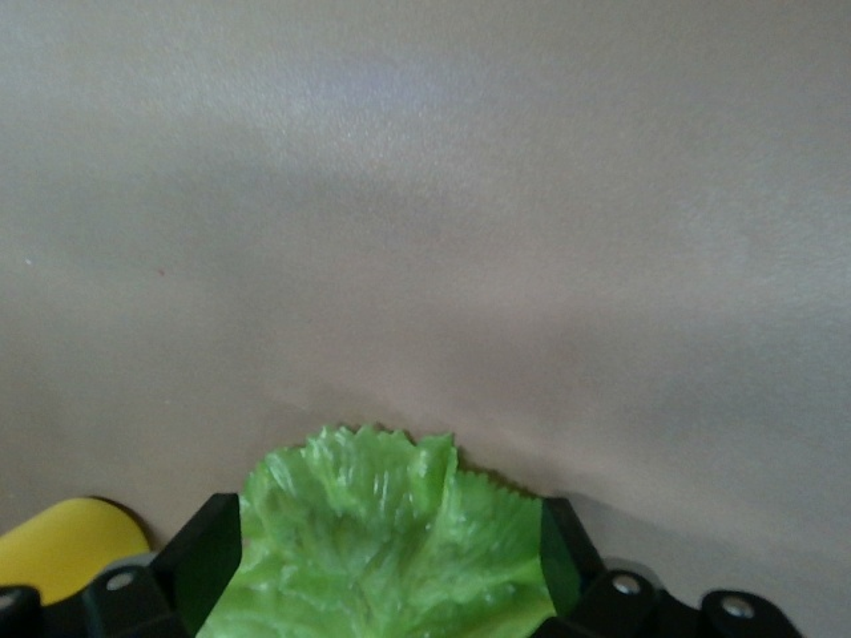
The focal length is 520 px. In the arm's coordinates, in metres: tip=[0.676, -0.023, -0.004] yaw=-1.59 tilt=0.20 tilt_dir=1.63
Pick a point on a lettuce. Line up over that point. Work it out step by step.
Lettuce: at (374, 538)
Where the gripper would land: (395, 508)
Offset right in the picture ≈ -0.002 m
Offset up in the picture ≈ -0.002 m
Picture right, in the arm's axes = (cos(yaw), sin(yaw)) = (cos(-1.59), sin(-1.59)) = (-0.019, -1.000)
Picture up, in the arm's axes = (-sin(yaw), cos(yaw)) = (1.000, -0.019)
Move = offset right × picture right + offset up × picture up = -0.002 × (-0.019, -1.000) + (-0.002) × (1.000, -0.019) = (-0.002, 0.002) m
New position = tip + move = (0.676, -0.023) + (-0.002, 0.002) = (0.674, -0.021) m
Distance to move = √((-0.002)² + 0.002²) = 0.003 m
Lined up already (within 0.02 m)? 0.003 < 0.02, so yes
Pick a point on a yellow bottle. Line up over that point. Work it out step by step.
Yellow bottle: at (55, 552)
Where the gripper would land: (395, 508)
Offset right in the picture ≈ -0.102 m
Offset up in the picture ≈ -0.009 m
Picture right, in the arm's axes = (cos(yaw), sin(yaw)) = (cos(-1.59), sin(-1.59)) = (-0.019, -1.000)
Picture up, in the arm's axes = (-sin(yaw), cos(yaw)) = (1.000, -0.019)
Move = offset right × picture right + offset up × picture up = -0.102 × (-0.019, -1.000) + (-0.009) × (1.000, -0.019) = (-0.007, 0.102) m
New position = tip + move = (0.676, -0.023) + (-0.007, 0.102) = (0.669, 0.079) m
Distance to move = √((-0.007)² + 0.102²) = 0.102 m
Lined up already (within 0.02 m)? 0.102 ≥ 0.02, so no
